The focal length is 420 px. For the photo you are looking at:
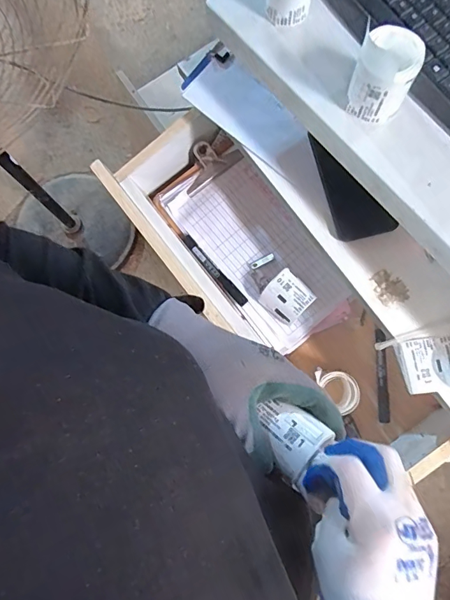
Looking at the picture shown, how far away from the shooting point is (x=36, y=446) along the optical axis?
0.19 m

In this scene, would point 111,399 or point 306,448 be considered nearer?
point 111,399

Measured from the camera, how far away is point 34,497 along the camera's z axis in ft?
0.60

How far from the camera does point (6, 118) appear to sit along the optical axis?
892 mm

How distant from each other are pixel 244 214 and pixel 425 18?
1.073 feet

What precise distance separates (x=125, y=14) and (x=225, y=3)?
1526 millimetres

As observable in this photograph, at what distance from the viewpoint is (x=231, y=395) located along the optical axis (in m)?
0.35

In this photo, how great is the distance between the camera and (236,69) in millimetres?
571

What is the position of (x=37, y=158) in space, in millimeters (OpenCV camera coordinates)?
(-729, -549, 1629)

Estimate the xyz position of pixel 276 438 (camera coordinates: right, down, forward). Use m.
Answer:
(0.043, 0.115, 0.349)

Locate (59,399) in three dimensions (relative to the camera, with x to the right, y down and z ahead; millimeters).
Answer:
(-80, 48, 203)

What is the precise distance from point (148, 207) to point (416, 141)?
0.36m

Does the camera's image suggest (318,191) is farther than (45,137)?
No

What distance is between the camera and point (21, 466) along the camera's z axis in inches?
7.31

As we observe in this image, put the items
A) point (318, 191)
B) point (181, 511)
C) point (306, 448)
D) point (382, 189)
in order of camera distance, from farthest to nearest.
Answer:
point (318, 191), point (382, 189), point (306, 448), point (181, 511)

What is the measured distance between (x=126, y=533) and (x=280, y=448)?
17.6 cm

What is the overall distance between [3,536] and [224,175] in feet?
1.91

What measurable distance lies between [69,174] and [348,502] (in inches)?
62.43

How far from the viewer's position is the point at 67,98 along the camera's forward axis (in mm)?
1605

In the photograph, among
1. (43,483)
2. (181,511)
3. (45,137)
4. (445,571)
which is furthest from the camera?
(45,137)

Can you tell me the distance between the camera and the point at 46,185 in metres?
1.54

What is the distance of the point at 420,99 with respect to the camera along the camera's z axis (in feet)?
1.36
